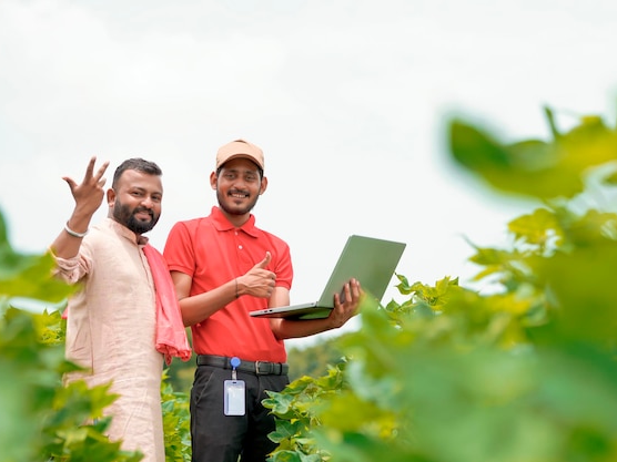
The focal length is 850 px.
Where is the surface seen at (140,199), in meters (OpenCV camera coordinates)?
(-0.80, -0.15, 4.02)

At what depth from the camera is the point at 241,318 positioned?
4.40 m

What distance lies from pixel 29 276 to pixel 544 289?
1.77 ft

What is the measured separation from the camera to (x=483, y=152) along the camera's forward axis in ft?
1.78

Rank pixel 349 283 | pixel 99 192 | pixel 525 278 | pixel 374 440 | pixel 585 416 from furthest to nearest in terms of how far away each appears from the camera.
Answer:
pixel 349 283 > pixel 99 192 > pixel 525 278 > pixel 374 440 > pixel 585 416

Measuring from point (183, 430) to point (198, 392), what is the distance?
216cm

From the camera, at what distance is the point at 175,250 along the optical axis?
172 inches

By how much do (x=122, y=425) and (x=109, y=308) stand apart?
1.61 ft

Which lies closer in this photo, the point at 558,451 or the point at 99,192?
the point at 558,451

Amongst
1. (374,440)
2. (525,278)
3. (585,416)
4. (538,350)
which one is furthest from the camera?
(525,278)

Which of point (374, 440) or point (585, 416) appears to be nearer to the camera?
point (585, 416)

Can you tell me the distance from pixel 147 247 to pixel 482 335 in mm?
3407

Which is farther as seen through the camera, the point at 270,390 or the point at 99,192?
the point at 270,390

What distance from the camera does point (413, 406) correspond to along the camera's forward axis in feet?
1.73

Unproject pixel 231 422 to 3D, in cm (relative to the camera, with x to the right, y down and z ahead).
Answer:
(-38, 96, 421)

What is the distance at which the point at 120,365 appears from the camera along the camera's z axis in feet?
11.5

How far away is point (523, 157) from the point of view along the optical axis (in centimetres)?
58

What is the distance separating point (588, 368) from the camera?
1.72 feet

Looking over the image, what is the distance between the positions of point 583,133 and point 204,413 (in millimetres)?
3784

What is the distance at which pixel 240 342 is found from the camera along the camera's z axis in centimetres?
431

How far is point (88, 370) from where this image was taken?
41.8 inches

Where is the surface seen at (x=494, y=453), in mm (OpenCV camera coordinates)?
(112, 134, 510)

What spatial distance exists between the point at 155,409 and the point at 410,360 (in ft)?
10.6
